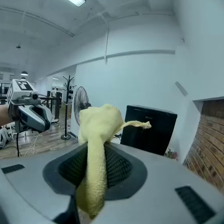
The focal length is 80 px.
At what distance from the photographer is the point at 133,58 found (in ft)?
3.976

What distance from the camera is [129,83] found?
129.3cm

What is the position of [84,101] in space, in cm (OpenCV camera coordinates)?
(-53.5, -21.2, 140.9)

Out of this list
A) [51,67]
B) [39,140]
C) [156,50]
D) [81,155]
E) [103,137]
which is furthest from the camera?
[51,67]

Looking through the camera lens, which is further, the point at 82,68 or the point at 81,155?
the point at 82,68

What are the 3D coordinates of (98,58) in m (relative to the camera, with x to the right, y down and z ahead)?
(-0.258, -1.204, 1.510)

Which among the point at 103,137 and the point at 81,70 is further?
the point at 81,70

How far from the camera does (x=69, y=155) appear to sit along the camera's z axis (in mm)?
60

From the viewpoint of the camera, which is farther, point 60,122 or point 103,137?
point 60,122

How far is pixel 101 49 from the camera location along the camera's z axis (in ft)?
4.612

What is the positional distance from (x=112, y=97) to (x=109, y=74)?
0.481 m

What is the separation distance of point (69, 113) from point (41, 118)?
120.84 inches

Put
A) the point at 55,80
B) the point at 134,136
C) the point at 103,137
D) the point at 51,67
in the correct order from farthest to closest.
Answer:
the point at 55,80, the point at 51,67, the point at 134,136, the point at 103,137

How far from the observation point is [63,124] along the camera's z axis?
8.881 ft

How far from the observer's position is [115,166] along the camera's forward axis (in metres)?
0.079

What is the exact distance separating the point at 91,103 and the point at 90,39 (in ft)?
5.834

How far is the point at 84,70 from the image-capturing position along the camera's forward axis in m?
1.758

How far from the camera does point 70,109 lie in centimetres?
271.5

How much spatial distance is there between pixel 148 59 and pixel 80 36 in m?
2.299

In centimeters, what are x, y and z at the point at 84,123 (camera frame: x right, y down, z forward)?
(-4.2, 1.9, 11.5)

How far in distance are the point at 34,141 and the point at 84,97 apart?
177.1 centimetres

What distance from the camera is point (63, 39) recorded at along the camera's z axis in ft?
6.600

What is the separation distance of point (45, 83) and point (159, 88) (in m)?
5.830
